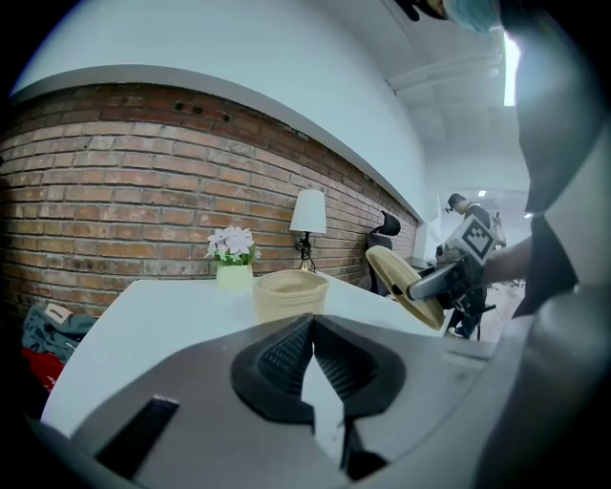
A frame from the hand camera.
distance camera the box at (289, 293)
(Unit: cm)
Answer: 26.3 centimeters
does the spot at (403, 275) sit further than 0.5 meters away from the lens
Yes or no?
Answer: no
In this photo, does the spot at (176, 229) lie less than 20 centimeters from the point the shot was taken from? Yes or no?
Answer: no
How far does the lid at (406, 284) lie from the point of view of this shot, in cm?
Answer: 19.8 centimeters
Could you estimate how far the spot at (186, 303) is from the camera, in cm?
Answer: 29.5 centimeters
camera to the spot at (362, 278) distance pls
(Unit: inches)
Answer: 46.0 inches
